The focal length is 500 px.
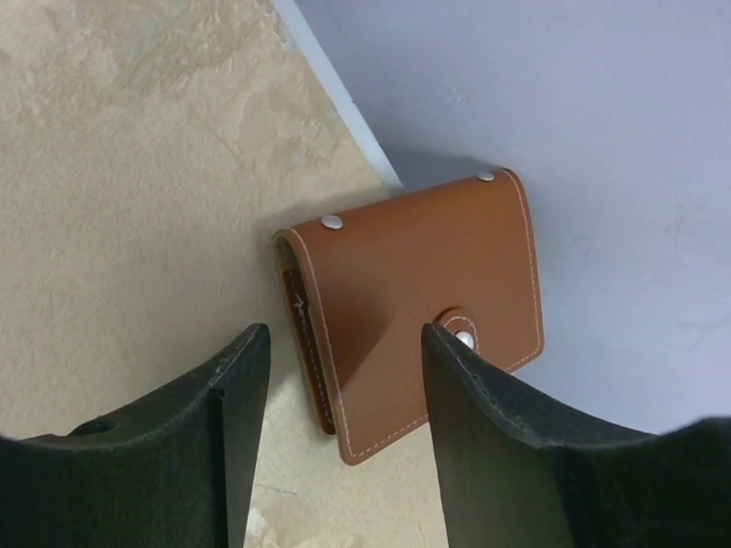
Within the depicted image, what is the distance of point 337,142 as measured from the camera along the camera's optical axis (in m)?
0.17

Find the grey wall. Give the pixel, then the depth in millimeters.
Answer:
[656, 137], 163 millimeters

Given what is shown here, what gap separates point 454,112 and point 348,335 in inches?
3.71

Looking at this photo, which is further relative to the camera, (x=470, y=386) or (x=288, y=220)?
(x=288, y=220)

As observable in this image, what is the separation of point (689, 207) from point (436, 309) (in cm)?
9.2

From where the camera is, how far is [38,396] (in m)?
0.12

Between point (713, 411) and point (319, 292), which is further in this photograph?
point (713, 411)

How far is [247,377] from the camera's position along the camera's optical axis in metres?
0.11

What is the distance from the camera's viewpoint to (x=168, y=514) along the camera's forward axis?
0.210 ft

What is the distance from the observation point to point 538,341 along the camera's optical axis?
0.21 m

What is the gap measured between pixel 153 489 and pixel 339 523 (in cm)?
13.4

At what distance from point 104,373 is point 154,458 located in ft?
0.27

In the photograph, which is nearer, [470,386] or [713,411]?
[470,386]

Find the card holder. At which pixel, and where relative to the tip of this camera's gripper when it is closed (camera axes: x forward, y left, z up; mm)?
(416, 285), offset (20, -24, 14)

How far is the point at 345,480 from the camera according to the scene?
176mm

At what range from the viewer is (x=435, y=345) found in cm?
12.3

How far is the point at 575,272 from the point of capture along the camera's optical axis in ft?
0.69

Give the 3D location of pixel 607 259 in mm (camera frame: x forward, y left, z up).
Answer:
(200, -96, 6)

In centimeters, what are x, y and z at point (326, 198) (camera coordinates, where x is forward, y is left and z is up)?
(16.5, 1.3, 2.5)
